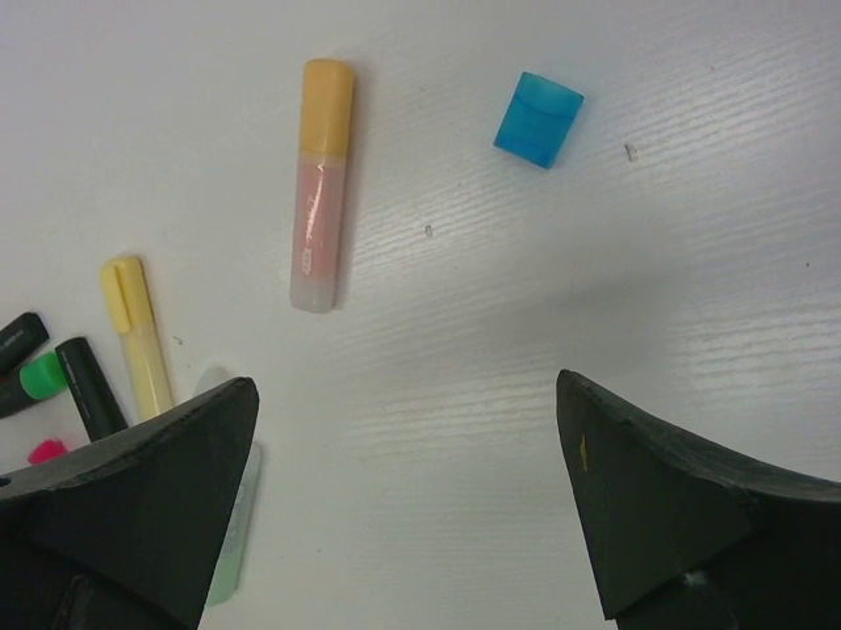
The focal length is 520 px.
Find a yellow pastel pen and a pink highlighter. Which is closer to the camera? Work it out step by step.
Yellow pastel pen: pixel (121, 278), depth ≈ 30.4 cm
Pink highlighter: pixel (329, 78), depth ≈ 22.6 cm
Compare the depths: 22.6 < 30.4
Closer to the camera: pink highlighter
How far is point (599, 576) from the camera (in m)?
0.113
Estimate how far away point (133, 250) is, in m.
0.313
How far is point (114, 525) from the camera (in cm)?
8.1
